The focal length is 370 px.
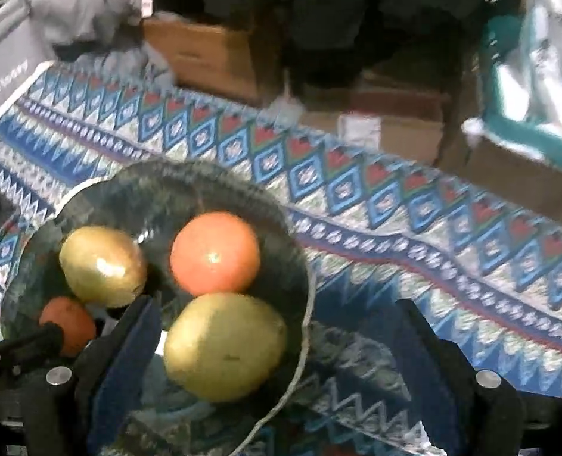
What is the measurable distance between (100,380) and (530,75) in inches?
21.66

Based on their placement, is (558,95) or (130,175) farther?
(558,95)

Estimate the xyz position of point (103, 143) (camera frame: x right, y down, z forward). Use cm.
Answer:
(-19.4, -9.1, 36.3)

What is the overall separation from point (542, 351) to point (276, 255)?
220 millimetres

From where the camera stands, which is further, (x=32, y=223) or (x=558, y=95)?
(x=558, y=95)

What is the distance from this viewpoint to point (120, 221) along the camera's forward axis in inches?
11.49

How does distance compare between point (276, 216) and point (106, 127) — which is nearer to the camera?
point (276, 216)

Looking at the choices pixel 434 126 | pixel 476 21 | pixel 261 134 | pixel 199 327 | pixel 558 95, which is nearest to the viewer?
pixel 199 327

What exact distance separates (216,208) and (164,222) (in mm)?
50

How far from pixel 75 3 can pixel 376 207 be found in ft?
2.359

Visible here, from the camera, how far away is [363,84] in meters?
0.709

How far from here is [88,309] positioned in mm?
264

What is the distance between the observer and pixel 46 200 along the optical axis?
0.340m

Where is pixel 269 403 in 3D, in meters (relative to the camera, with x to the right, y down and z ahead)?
(-0.006, 0.096, 0.183)

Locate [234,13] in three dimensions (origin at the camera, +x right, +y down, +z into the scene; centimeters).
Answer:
(-7.5, -35.2, 52.8)

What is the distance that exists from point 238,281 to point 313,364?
2.84 inches

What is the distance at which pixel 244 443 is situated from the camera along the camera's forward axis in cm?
16.7

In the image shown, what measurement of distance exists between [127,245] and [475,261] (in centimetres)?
25.9

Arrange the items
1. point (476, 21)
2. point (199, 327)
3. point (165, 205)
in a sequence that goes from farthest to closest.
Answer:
point (476, 21) > point (165, 205) > point (199, 327)

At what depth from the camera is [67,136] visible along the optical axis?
1.245 ft

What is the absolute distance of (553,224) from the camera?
24.9 cm

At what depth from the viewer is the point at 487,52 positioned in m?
0.418

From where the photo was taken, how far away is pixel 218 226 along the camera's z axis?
0.799 ft
